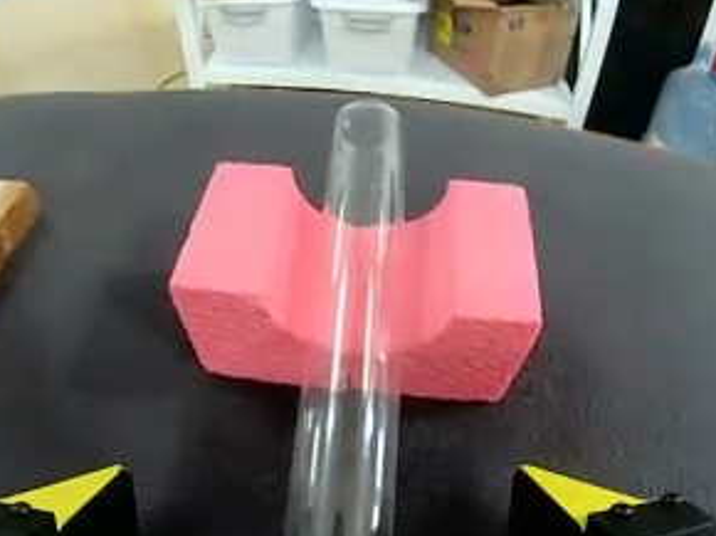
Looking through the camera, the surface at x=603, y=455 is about 12 cm away.
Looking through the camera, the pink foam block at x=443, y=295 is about 11 cm away.
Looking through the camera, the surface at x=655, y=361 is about 14 cm away.
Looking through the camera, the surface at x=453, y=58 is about 140 cm away.
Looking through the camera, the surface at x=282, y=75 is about 142 cm away.
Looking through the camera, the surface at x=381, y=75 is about 140 cm away.
